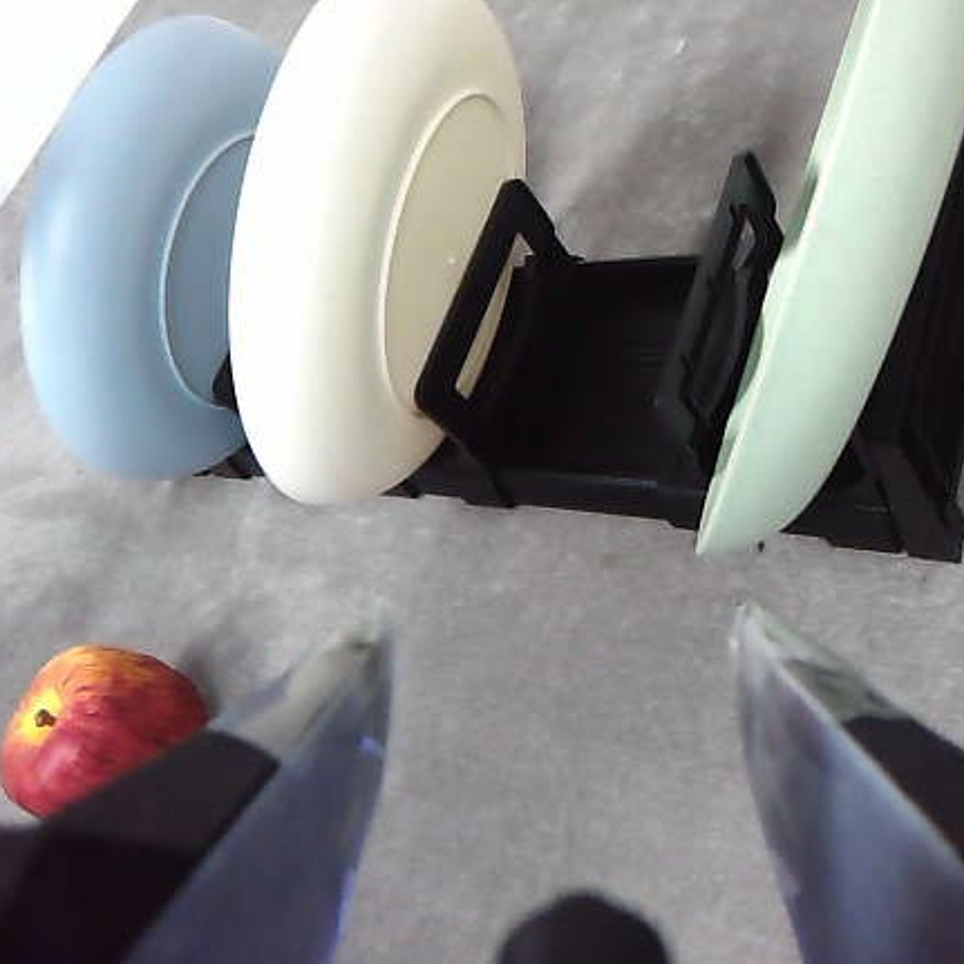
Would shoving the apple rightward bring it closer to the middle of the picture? yes
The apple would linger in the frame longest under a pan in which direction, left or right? left
